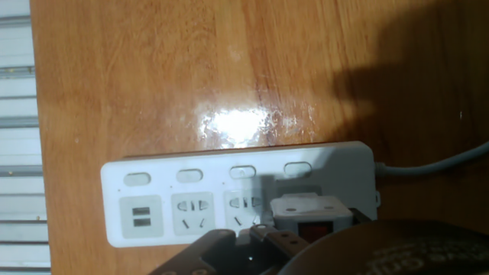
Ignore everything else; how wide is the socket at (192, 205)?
3.3 centimeters
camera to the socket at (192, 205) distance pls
27.1 centimeters
